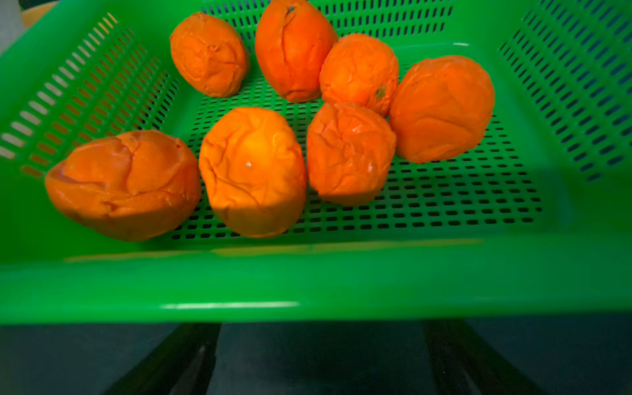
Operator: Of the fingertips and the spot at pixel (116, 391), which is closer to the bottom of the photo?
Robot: the spot at pixel (116, 391)
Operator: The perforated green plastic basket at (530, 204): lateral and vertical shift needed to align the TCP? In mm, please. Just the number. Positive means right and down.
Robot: (144, -10)
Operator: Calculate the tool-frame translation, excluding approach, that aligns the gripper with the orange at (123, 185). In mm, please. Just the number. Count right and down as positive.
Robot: (-107, -34)
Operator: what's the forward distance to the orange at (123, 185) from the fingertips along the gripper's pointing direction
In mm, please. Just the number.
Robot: 46
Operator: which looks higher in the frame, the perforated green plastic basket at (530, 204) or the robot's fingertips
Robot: the perforated green plastic basket at (530, 204)
